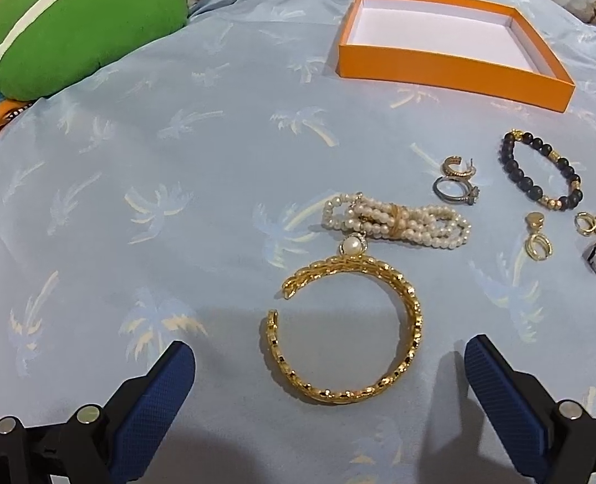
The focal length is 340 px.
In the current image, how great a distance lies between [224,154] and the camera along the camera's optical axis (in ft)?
0.66

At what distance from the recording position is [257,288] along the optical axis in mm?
142

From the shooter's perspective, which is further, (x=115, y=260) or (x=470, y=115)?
(x=470, y=115)

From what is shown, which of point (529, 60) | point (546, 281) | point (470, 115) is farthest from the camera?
point (529, 60)

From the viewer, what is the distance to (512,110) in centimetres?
21.8

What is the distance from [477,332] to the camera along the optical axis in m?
0.12

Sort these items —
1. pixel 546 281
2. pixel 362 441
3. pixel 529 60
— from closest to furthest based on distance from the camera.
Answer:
pixel 362 441, pixel 546 281, pixel 529 60

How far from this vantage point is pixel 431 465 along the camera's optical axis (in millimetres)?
90

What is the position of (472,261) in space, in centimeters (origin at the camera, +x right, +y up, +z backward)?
(7.8, -0.9, -13.9)

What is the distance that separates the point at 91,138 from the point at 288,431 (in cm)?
26.7

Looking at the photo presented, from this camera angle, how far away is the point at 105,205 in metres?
0.19

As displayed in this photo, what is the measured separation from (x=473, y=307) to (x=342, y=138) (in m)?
0.13

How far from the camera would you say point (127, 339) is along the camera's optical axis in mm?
131

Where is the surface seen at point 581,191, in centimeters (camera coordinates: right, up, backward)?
(17.8, 3.3, -16.0)

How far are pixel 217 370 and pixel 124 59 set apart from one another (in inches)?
16.18

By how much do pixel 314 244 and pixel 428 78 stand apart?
183 millimetres

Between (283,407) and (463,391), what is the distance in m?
0.07

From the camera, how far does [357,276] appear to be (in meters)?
0.14

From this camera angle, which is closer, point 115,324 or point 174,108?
point 115,324

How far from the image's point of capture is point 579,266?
12.8cm

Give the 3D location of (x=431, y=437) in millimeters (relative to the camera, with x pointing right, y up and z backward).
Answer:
(44, -68, -97)

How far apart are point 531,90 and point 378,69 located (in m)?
0.13

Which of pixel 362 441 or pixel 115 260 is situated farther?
pixel 115 260
